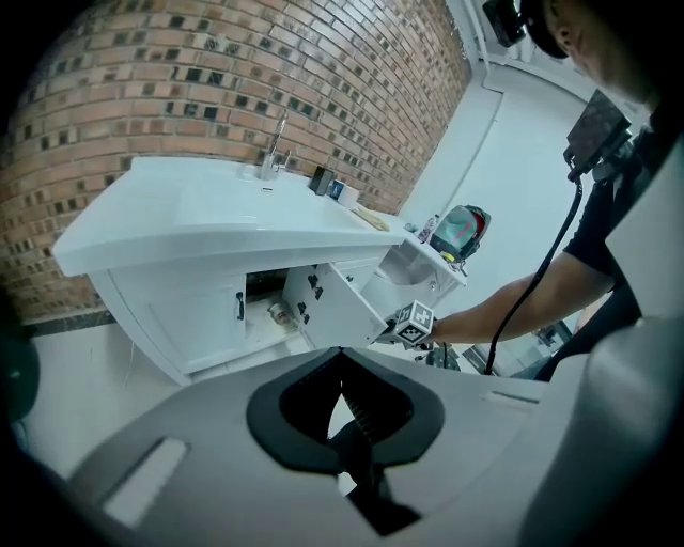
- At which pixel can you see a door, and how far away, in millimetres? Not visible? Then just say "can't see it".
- x=339, y=305, 550mm
